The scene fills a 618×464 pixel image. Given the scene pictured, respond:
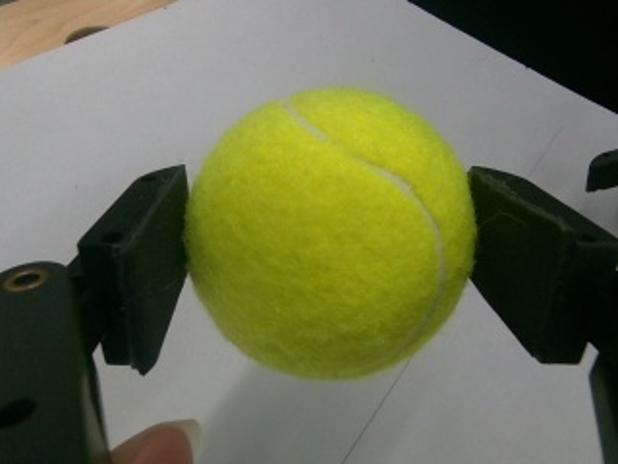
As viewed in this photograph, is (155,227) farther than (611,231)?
No

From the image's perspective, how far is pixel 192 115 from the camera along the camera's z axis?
267 mm

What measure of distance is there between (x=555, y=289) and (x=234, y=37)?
12.30 inches

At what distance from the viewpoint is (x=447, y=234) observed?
88 mm

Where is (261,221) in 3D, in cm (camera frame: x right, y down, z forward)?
(-1.0, -0.2, 8.5)

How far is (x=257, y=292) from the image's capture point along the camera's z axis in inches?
3.45

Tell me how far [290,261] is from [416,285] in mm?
26

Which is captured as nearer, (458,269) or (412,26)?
(458,269)

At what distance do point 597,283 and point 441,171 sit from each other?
36 millimetres

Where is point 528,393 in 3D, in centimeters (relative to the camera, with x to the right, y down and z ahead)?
(10.5, 7.7, 20.2)

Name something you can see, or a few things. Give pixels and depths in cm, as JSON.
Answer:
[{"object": "ball", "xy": [333, 232], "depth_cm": 8.2}]

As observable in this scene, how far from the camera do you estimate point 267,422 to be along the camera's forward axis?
6.74 inches

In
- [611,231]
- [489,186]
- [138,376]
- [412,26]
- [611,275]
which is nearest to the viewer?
[611,275]

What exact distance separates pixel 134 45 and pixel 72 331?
295mm

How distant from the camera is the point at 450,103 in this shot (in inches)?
12.86

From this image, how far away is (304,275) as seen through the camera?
8.3 centimetres

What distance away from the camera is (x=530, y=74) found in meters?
0.372

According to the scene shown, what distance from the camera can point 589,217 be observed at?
282 millimetres
